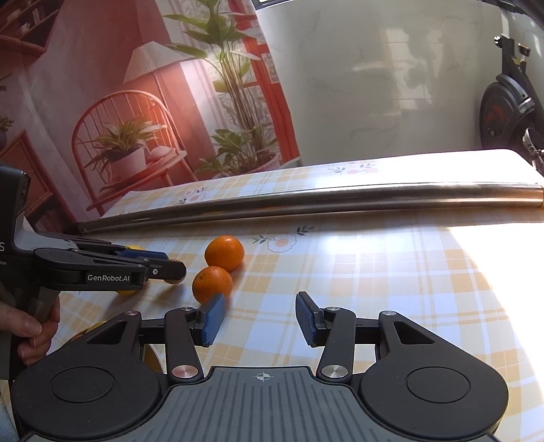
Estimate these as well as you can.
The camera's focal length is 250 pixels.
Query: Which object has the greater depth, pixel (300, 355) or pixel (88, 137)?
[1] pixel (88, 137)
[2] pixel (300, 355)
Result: 1
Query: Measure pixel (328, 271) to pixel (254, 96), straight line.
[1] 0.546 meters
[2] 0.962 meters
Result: 2
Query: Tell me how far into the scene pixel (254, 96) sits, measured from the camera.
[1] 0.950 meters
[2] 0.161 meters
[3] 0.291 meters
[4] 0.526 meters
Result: 1
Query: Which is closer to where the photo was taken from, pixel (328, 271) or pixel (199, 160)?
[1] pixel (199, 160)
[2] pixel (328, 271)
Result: 2
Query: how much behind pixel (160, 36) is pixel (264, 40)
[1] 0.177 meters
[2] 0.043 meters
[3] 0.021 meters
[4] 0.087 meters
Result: 1
